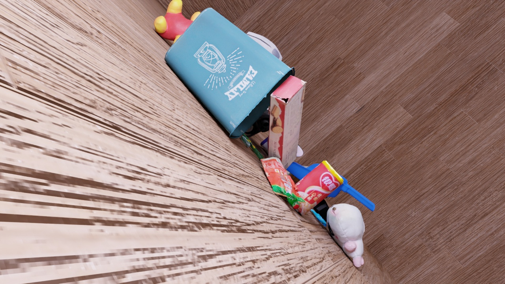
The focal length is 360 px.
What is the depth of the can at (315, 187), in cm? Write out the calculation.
Endpoints: (293, 207), (336, 171)
Real size ≈ 12.8 cm
Size in pixels = √((336 − 293)² + (207 − 171)²) = 56 px
Distance = focal length × real size / size in pixels = 360 × 12.8 / 56 = 82.3 cm
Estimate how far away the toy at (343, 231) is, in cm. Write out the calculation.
Endpoints: (355, 206), (355, 266)
Real size ≈ 16.9 cm
Size in pixels = 266 − 206 = 60 px
Distance = focal length × real size / size in pixels = 360 × 16.9 / 60 = 101.4 cm
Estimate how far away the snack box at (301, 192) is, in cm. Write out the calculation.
Endpoints: (289, 174), (304, 214)
Real size ≈ 13.7 cm
Size in pixels = √((304 − 289)² + (214 − 174)²) = 43 px
Distance = focal length × real size / size in pixels = 360 × 13.7 / 43 = 114.7 cm
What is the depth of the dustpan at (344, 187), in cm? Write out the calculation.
Endpoints: (291, 163), (374, 208)
Real size ≈ 27.8 cm
Size in pixels = √((374 − 291)² + (208 − 163)²) = 94 px
Distance = focal length × real size / size in pixels = 360 × 27.8 / 94 = 106.5 cm
